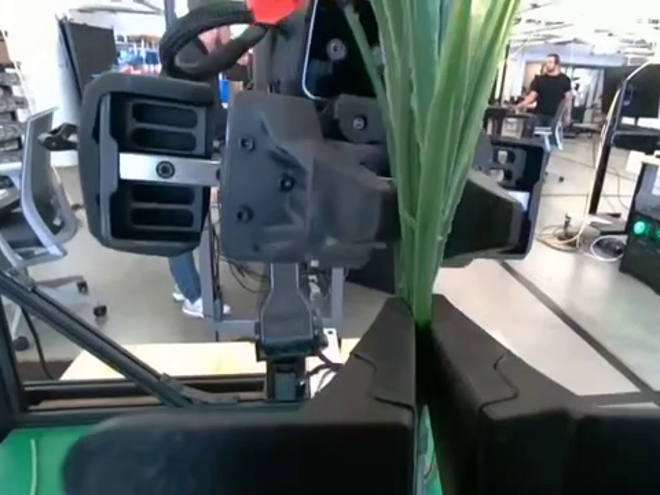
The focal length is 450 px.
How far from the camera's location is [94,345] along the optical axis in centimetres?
59.2

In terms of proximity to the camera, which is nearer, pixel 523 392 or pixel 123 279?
pixel 523 392

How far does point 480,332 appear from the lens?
8.1 centimetres

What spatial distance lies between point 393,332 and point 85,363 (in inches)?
30.83

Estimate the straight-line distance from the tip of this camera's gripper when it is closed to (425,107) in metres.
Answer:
0.050

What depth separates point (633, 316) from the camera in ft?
8.221

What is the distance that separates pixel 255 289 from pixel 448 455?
253.9 centimetres

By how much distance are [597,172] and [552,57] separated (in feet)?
5.033

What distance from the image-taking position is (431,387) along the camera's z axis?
0.084 m

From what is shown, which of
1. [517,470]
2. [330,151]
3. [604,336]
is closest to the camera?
[517,470]

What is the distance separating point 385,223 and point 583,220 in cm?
411.4

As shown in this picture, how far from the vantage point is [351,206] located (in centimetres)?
13.3

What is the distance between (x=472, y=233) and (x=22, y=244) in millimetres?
2588

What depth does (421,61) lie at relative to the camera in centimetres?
9.0

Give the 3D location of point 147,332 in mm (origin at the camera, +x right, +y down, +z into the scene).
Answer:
(-927, 433, 2361)

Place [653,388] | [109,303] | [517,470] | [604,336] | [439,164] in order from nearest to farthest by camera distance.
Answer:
[517,470] → [439,164] → [653,388] → [604,336] → [109,303]

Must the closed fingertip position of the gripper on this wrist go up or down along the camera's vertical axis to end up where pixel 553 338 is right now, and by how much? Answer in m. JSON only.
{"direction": "down", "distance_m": 0.472}

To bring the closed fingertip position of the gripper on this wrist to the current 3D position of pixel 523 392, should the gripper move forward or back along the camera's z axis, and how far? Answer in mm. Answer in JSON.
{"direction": "back", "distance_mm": 48}

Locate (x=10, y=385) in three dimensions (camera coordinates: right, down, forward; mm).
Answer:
(-413, 179, 608)

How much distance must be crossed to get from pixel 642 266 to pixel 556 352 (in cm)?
130.9

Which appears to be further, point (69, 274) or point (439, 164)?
point (69, 274)

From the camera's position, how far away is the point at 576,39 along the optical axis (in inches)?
163.30

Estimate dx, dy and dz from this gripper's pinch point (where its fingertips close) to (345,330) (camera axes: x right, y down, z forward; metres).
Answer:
(0.068, 0.416, 2.235)

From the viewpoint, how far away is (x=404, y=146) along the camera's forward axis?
0.097 m

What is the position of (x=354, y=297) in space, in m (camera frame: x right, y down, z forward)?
(0.149, 0.301, 2.698)

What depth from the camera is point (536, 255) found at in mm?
3432

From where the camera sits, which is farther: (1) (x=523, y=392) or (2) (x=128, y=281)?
(2) (x=128, y=281)
